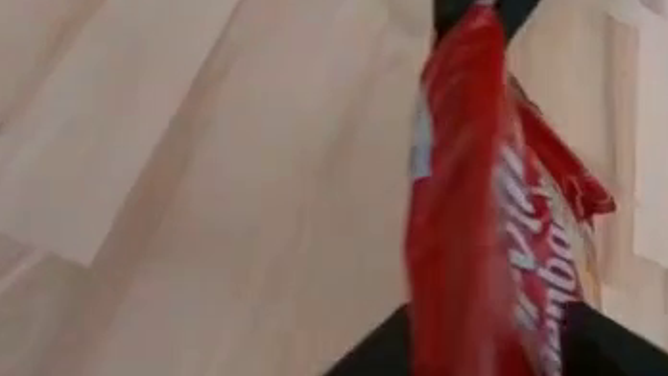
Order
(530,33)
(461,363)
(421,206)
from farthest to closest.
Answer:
(530,33)
(421,206)
(461,363)

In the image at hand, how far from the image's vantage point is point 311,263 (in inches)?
10.09

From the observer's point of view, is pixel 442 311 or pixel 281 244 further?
pixel 281 244

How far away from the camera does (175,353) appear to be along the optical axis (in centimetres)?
22.6

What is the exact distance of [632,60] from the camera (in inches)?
15.44

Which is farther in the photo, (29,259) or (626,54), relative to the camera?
(626,54)

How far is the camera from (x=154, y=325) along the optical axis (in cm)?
22.9

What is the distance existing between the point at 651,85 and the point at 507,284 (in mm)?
360

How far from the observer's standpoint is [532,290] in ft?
0.314

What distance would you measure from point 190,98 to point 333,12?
93mm

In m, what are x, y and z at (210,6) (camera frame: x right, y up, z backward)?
(-0.055, 0.083, -0.301)

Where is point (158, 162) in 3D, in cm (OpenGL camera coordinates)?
(-6.7, 1.0, -25.7)

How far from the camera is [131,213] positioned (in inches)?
9.65

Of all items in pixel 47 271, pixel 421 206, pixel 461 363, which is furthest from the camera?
pixel 47 271

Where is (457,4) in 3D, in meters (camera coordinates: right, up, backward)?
(0.029, 0.042, -0.140)

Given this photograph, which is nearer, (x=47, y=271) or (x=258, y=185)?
(x=47, y=271)

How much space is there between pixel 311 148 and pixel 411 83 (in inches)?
2.81

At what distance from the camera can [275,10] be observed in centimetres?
31.3

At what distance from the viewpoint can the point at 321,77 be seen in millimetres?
303

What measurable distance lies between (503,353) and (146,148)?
203mm

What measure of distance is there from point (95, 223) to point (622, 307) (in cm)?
24.2

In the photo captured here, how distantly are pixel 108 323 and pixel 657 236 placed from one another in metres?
0.277

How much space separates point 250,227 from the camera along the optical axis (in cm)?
25.6
